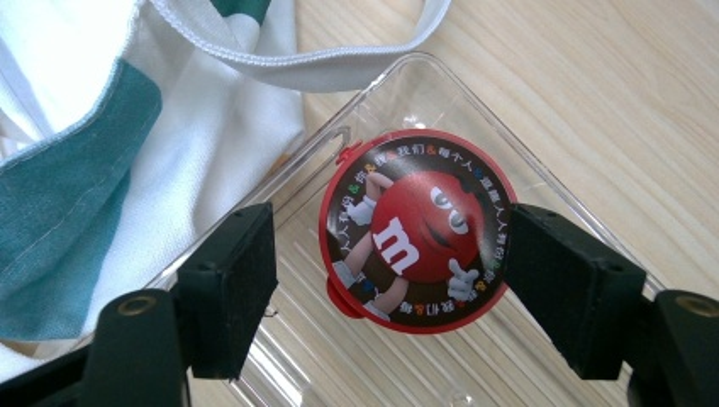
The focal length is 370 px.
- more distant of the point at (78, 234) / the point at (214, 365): The point at (78, 234)
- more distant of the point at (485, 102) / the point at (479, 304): The point at (485, 102)
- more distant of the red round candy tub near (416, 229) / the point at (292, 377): The point at (292, 377)
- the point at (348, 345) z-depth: 18.5 cm
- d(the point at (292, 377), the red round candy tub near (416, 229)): 11.7 cm
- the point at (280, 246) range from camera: 19.0 cm
